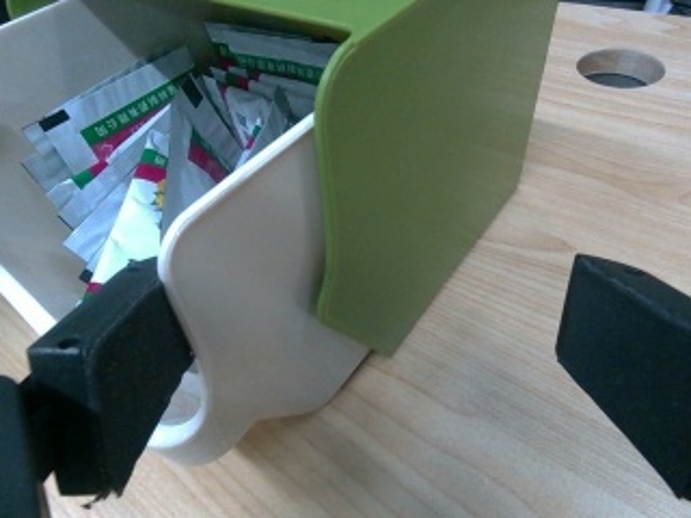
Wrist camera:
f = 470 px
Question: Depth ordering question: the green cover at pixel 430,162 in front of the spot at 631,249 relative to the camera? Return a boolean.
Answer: True

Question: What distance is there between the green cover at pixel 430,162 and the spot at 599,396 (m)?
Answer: Around 0.08 metres.

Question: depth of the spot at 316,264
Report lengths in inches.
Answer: Roughly 5 inches from the viewpoint.

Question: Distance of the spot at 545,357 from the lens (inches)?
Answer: About 7 inches.

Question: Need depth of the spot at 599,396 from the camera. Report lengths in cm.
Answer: Depth: 9 centimetres.

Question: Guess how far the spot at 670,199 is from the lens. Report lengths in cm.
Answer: About 23 centimetres.

